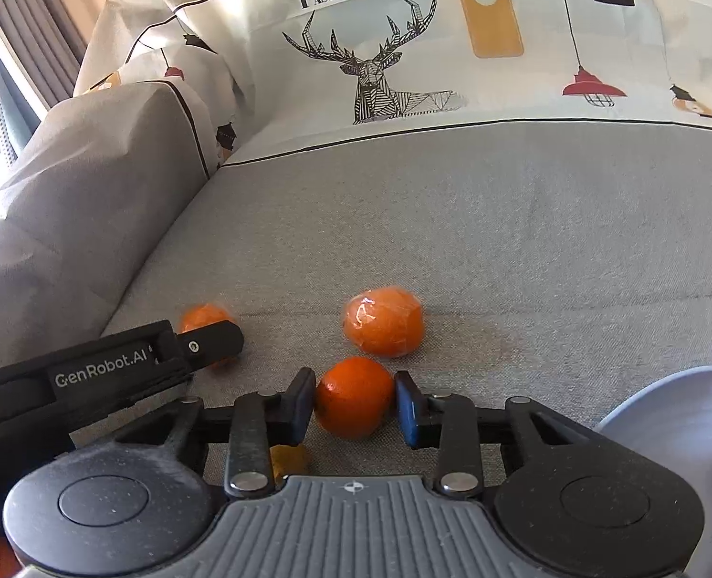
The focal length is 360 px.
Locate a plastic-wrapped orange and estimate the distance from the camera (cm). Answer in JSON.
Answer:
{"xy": [383, 321], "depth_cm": 16.6}

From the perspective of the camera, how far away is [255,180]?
1.116 feet

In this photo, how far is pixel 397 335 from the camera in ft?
0.544

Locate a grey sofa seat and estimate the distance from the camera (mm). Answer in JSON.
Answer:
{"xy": [502, 222], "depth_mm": 216}

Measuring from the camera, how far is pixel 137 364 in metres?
0.124

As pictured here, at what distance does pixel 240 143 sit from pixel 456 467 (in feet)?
1.478

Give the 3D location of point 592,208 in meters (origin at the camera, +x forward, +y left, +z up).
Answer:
(0.199, -0.160, 0.055)

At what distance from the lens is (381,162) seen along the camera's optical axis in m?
0.298

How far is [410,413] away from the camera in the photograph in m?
0.101

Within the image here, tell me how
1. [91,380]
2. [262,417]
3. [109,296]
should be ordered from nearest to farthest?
1. [262,417]
2. [91,380]
3. [109,296]

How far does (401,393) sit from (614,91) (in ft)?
1.314

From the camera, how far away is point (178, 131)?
29.6 centimetres

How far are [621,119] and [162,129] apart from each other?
1.438ft

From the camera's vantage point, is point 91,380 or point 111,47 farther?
point 111,47

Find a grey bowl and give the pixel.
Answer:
(664, 404)

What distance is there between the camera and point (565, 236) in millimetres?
194

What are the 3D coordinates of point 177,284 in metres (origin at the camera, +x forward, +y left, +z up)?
(0.265, 0.145, 0.004)

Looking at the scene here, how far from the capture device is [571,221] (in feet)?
0.652

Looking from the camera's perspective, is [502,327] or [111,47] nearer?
[502,327]

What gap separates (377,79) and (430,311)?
305 millimetres
